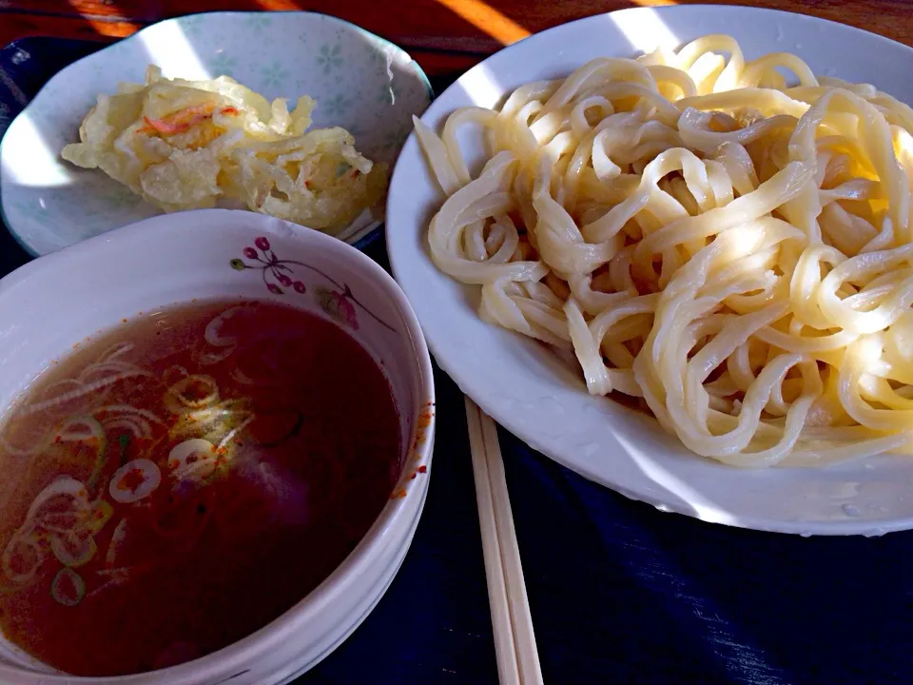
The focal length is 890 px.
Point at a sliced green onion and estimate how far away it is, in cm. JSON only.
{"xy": [60, 492], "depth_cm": 25.5}
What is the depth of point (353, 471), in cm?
25.3
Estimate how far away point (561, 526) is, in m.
0.33
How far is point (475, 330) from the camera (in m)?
0.36
